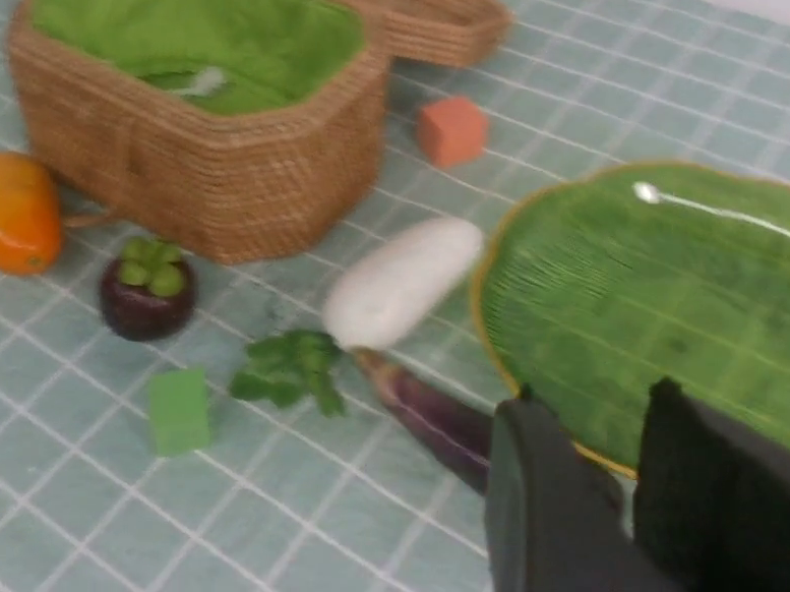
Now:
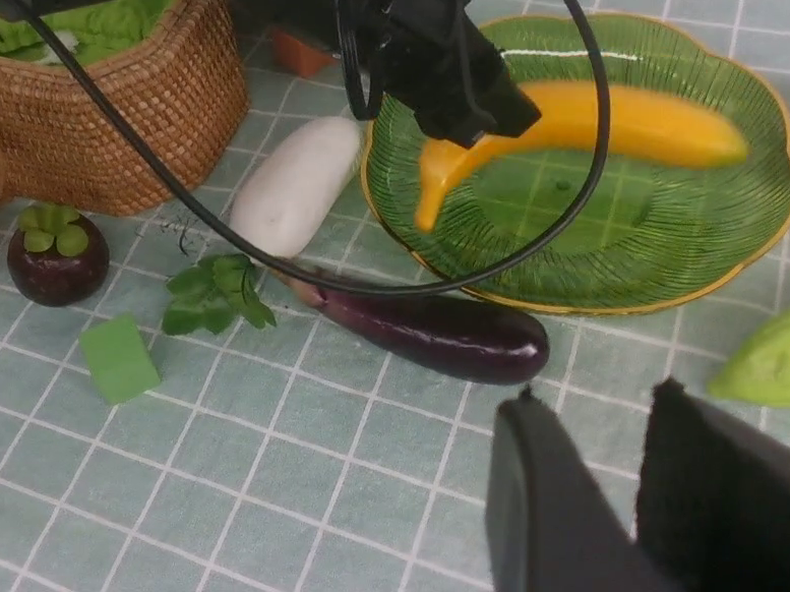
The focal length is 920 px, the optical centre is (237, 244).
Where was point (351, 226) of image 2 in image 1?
[447, 332]
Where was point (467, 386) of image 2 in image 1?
hidden
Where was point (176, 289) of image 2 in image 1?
[253, 353]
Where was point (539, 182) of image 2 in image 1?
[654, 334]
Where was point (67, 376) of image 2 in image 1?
[123, 414]
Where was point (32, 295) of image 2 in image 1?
[112, 323]
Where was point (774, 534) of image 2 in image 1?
on the gripper
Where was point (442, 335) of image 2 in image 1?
hidden
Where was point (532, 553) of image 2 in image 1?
on the gripper
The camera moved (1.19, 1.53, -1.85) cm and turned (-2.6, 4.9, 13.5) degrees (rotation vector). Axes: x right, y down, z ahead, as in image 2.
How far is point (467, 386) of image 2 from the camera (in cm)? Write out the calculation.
Match in image 1: hidden, so can't triangulate
Estimated depth ≈ 52.2 cm
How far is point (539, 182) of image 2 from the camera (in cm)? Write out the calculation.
Match in image 1: (654, 334)
Lens distortion: small
Without the rotation = (654, 334) rotated by (2.6, -4.9, -13.5) degrees = (567, 203)
Disparity in x = 567 − 539 = 28 px
Pixels from centre = 567 − 237 = 330 px
Depth = (focal length × move right − pixels from centre × move ahead) ÷ disparity = (920 × 1.19 − 330 × (-1.85)) ÷ 28 = (1094.8 − (-610.5)) ÷ 28 = 1705.3 ÷ 28 = 60.9 cm
